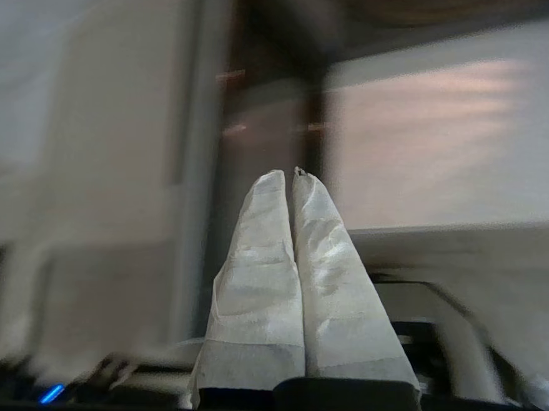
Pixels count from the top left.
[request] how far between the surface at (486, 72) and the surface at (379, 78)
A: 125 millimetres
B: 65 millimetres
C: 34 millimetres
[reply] A
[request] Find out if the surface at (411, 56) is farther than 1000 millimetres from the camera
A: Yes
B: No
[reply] B
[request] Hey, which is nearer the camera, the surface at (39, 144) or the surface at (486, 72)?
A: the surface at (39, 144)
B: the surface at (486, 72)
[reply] B
